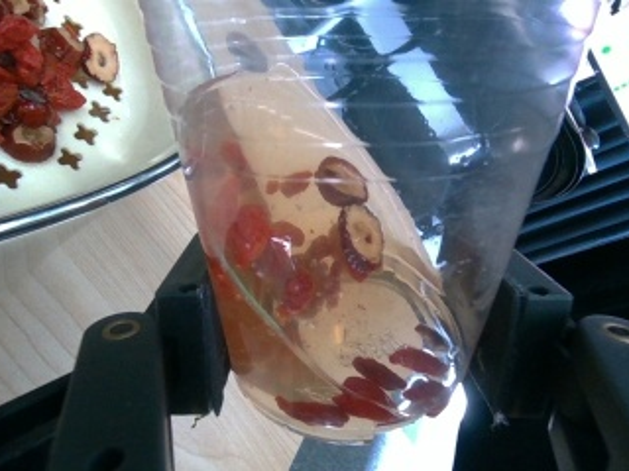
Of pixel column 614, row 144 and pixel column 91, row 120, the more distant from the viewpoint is pixel column 614, row 144.
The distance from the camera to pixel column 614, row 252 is one hundred twenty-five centimetres.
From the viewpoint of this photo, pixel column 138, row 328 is seven centimetres away.
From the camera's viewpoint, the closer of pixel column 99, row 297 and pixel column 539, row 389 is pixel column 539, row 389.
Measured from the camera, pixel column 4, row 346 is eighteen centimetres away.
